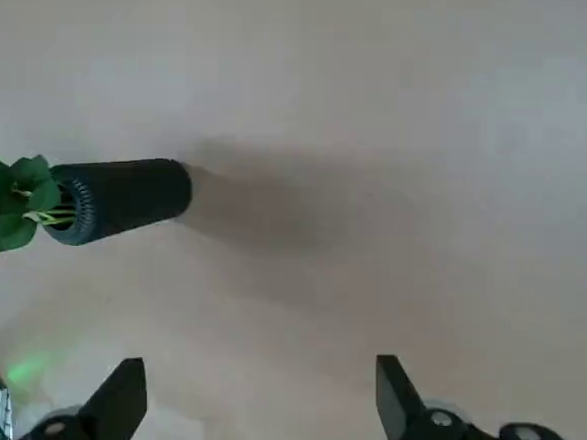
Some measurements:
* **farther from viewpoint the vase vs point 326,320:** point 326,320
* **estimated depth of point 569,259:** 17.3 inches
